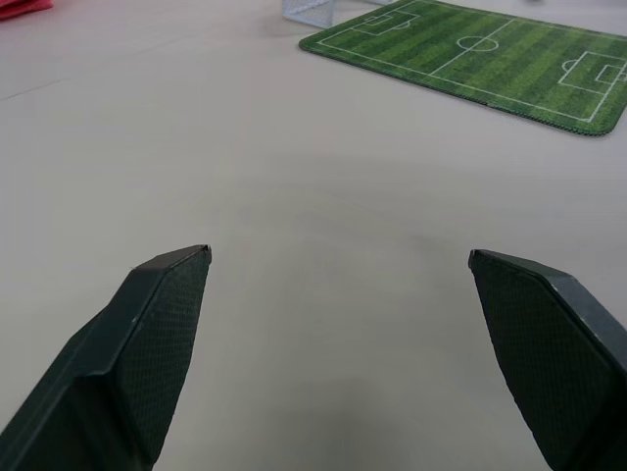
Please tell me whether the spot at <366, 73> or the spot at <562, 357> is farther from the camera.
The spot at <366, 73> is more distant.
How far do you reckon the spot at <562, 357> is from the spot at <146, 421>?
My estimate is 72 millimetres.
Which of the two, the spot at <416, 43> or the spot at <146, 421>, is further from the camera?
The spot at <416, 43> is farther.
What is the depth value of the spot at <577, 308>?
Close to 65 millimetres.
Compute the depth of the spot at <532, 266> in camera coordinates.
Looks like 82 millimetres.
